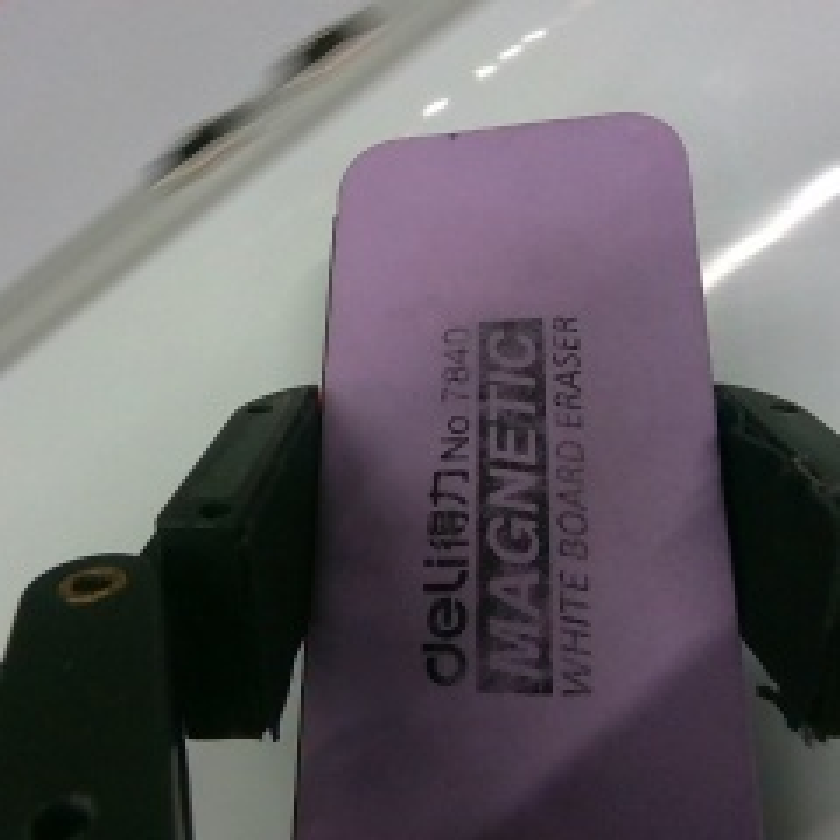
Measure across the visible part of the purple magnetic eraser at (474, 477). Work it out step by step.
True size ≈ 4.3 cm
Edge pixels: (323, 477), (719, 477)
Apparent size = 719 − 323 = 396 px
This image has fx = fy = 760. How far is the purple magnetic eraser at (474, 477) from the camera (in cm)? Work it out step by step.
Depth = focal length × true size ÷ apparent size = 760 × 4.3 ÷ 396 = 8.3 cm
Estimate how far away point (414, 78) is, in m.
0.153
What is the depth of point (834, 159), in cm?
12.6
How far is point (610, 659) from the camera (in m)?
0.076
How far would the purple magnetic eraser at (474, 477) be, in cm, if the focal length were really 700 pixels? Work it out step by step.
Depth = focal length × true size ÷ apparent size = 700 × 4.3 ÷ 396 = 7.6 cm
